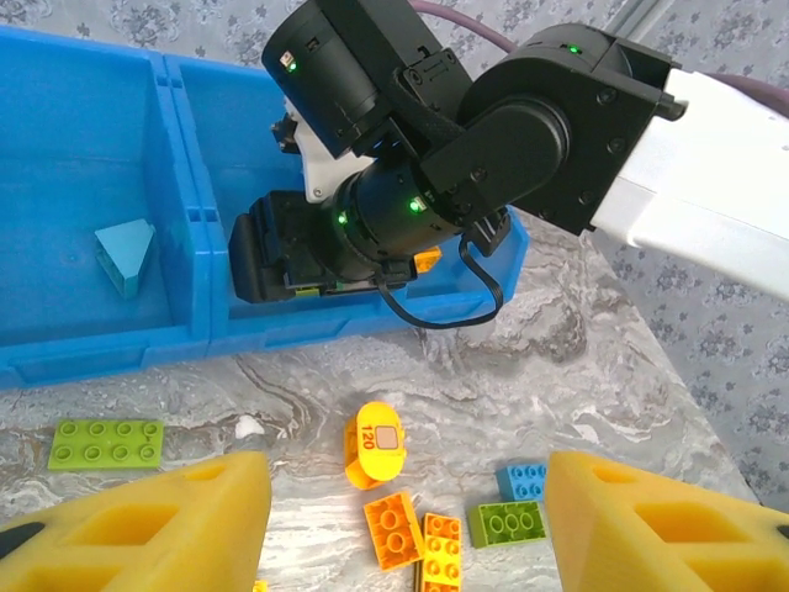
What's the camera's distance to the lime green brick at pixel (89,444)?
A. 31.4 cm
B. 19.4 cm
A
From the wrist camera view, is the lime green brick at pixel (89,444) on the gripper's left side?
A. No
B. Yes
B
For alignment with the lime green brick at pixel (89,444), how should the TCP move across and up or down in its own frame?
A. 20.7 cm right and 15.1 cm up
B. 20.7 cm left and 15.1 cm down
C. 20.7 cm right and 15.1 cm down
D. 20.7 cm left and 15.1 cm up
B
